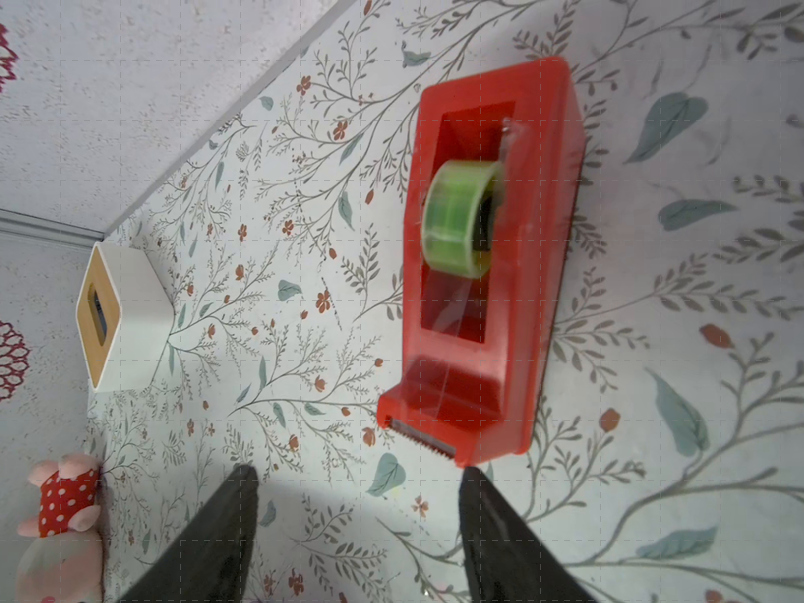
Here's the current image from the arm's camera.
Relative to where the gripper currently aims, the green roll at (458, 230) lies 3.6 centimetres to the right and 5.2 centimetres up.
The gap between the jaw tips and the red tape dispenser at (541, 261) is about 10.4 centimetres.
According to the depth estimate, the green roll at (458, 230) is 12.5 centimetres from the camera.
